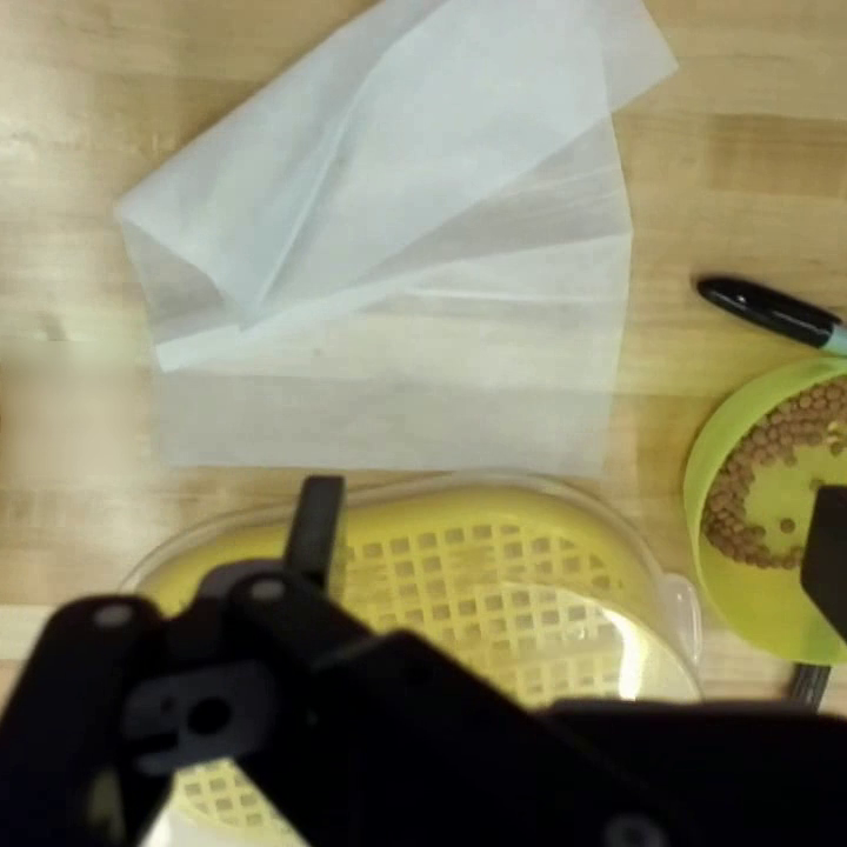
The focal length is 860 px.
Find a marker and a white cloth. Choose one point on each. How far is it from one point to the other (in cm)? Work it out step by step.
Marker: pixel (777, 311), depth: about 32.2 cm
White cloth: pixel (400, 237), depth: about 31.6 cm
Difference in the image plane: about 14.3 cm
Depth difference = 32.2 - 31.6 = 0.6 cm
Straight-line distance = sqrt(difference in the image plane^2 + depth difference^2) = sqrt(14.3^2 + 0.6^2) = 14.3 cm
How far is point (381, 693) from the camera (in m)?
0.088
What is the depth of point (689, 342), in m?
0.336
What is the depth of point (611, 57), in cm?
29.9
